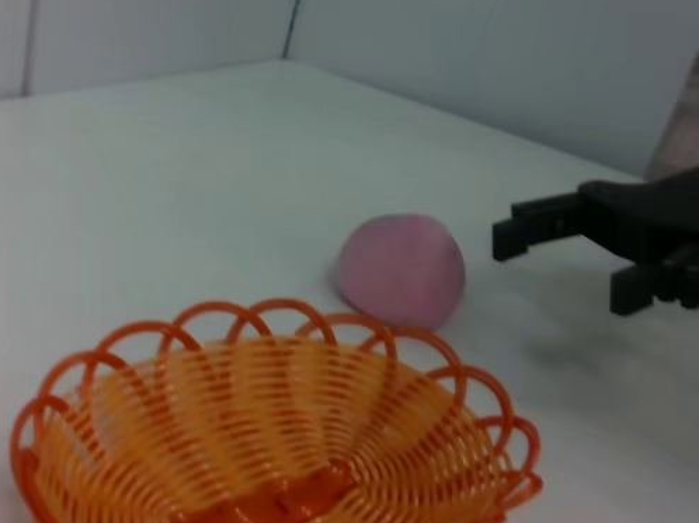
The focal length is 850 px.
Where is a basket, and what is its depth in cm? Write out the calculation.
Pixel: (303, 439)
Endpoints: (14, 424), (532, 424)
Size in the image = 532 - 14 = 518 px
Actual size ≈ 16.7 cm
Depth = focal length · actual size / size in the image = 850 · 16.7 / 518 = 27.4 cm
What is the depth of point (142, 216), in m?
0.461
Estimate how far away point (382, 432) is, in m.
0.308
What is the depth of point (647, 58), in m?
0.747
